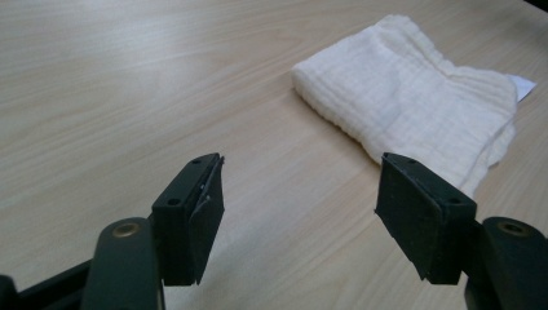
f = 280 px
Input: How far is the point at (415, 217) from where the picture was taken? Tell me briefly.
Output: I'd say 3.0 inches.
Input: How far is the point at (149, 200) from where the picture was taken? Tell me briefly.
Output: I'd say 5.8 inches.
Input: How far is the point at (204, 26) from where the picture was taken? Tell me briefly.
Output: I'd say 9.7 inches.
